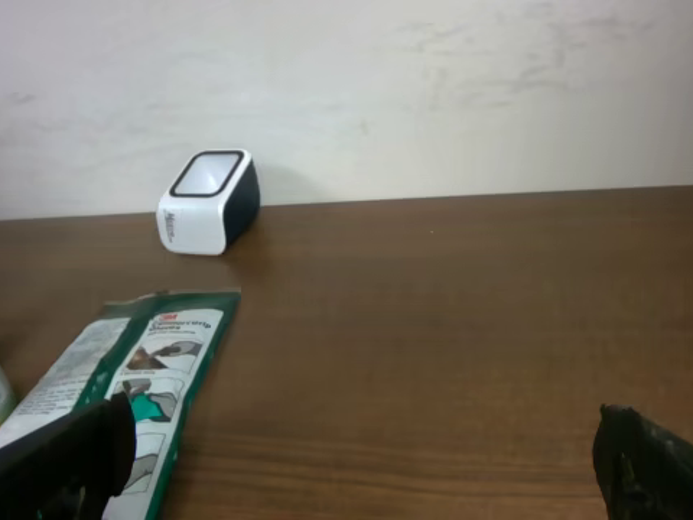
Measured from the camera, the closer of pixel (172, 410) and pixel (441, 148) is pixel (172, 410).
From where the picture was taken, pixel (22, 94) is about 62.3 cm away.
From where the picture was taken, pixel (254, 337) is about 40.2 cm away.
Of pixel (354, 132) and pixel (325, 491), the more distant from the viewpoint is pixel (354, 132).
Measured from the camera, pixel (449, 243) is 50.5 cm away.
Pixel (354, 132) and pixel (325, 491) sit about 43.5 cm from each other.
